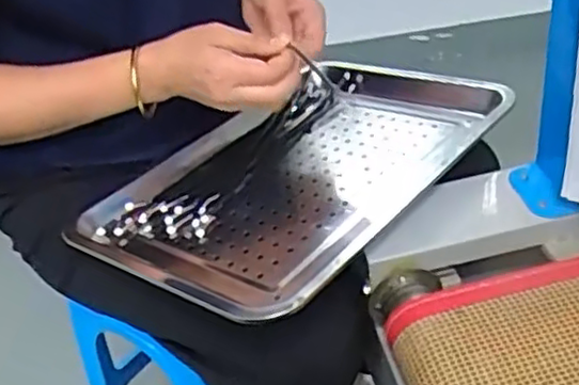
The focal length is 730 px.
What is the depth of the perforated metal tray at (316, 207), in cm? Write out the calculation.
Edges: (64, 238), (514, 97)
Real size ≈ 47.1 cm
Size in the image = √((514 − 64)² + (238 − 97)²) = 472 px
Distance from the camera = focal length × real size ÷ size in the image = 730 × 47.1 ÷ 472 = 72.8 cm
